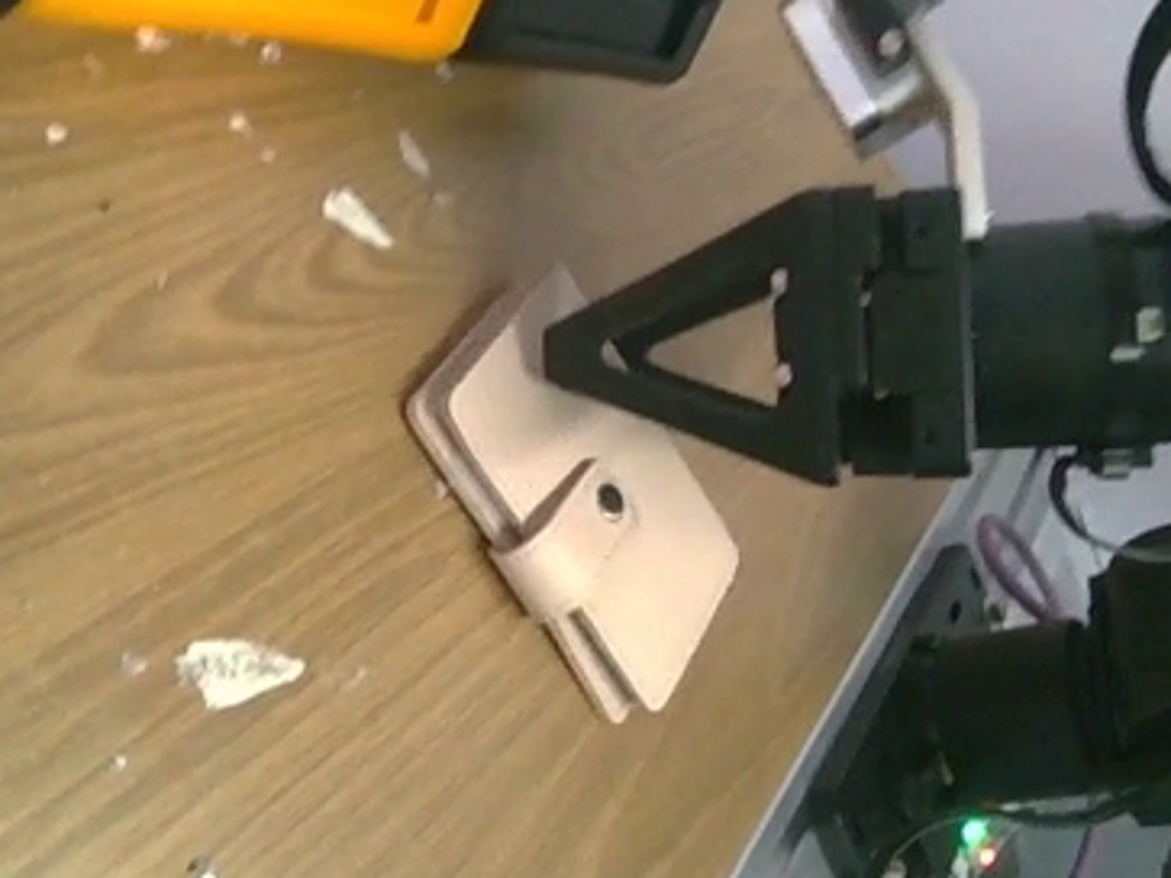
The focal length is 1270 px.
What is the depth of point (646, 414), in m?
0.309
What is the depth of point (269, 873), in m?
0.238
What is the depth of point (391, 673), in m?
0.278
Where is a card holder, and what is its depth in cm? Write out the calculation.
Position in the image: (598, 521)
Opposite edges: (474, 327), (686, 666)
Size in the image = sqrt((686 - 474)^2 + (666 - 327)^2) = 400 px
Actual size ≈ 11.1 cm
Distance = focal length * actual size / size in the image = 1270 * 11.1 / 400 = 35.2 cm
